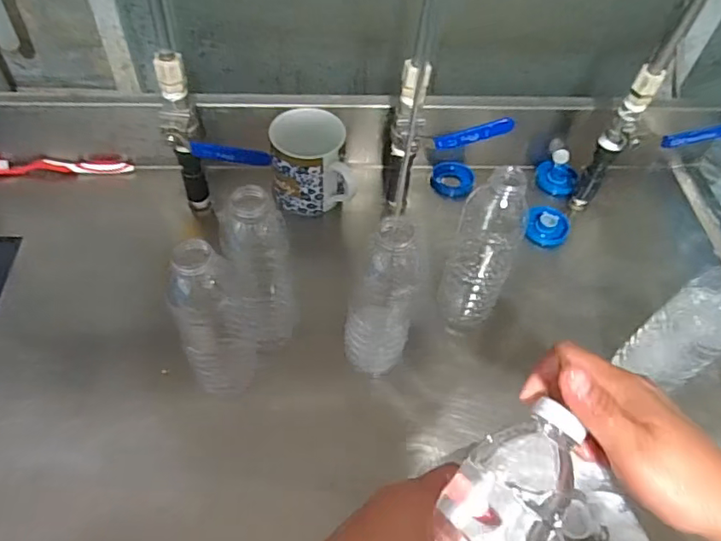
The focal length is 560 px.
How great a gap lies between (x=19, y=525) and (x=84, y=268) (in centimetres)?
28.6

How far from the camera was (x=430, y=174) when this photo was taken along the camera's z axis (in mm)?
762

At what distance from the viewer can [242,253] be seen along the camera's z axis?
18.39 inches

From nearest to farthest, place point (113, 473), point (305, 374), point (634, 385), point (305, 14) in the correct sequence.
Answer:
point (634, 385), point (113, 473), point (305, 374), point (305, 14)

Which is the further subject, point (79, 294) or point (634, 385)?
point (79, 294)

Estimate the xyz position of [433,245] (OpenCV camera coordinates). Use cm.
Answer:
(9.1, -3.1, 69.4)

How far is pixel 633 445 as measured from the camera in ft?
0.935

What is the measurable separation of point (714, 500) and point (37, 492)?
511 mm

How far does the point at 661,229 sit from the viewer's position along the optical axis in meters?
0.814

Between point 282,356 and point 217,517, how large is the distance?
163 mm

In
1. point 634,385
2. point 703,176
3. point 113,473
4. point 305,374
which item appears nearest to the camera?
point 634,385

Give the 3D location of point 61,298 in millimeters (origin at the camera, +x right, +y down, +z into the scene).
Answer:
(-333, 31, 617)

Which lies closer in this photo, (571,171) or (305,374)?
(305,374)

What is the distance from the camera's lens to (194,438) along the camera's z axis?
53.1 cm

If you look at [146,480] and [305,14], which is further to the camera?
[305,14]

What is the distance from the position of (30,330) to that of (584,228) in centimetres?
76.5

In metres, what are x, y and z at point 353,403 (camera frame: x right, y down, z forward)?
(-0.007, 0.141, 0.594)

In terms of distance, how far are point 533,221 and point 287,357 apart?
0.359 m

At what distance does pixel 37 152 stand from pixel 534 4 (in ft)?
2.243

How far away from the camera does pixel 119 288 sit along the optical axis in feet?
2.116

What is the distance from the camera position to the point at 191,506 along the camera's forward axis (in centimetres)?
50.8

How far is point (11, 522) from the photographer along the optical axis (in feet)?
1.556

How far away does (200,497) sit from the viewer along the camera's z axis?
1.684 feet
